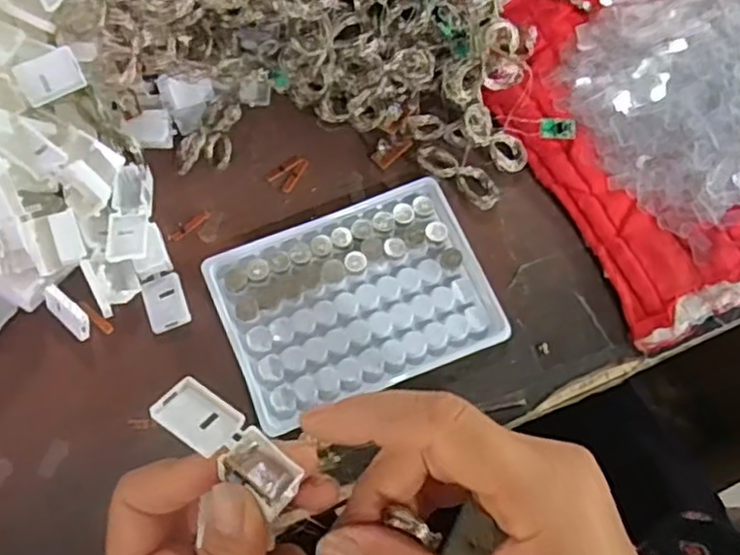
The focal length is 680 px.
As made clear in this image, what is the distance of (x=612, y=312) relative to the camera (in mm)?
356

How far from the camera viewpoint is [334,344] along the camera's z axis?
0.34m

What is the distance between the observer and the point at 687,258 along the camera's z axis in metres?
0.36

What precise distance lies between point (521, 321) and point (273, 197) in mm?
144

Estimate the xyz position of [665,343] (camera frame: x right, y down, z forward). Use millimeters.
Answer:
(147, 33, 348)

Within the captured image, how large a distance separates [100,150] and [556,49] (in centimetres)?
25.8

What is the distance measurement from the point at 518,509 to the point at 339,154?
22.8 cm

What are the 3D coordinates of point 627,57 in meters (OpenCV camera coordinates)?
(0.144, -0.123, 0.390)

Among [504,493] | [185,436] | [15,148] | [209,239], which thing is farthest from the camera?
[209,239]

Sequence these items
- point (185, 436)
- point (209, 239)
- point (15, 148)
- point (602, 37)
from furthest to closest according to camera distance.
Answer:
point (602, 37), point (209, 239), point (15, 148), point (185, 436)

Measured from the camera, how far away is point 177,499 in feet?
0.75

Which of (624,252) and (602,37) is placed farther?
(602,37)

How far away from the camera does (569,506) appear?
19.9 cm

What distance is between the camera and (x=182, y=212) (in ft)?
1.17

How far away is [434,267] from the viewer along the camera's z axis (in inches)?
13.88

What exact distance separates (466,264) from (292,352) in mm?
100

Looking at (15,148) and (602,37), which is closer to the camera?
(15,148)

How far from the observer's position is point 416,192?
1.193ft

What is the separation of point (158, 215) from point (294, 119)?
0.09m

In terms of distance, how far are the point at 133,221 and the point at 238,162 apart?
0.07m

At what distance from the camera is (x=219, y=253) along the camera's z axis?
0.35 metres

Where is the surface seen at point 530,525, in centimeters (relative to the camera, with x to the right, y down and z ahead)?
(4.6, 7.2, 20.0)

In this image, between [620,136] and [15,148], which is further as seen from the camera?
[620,136]
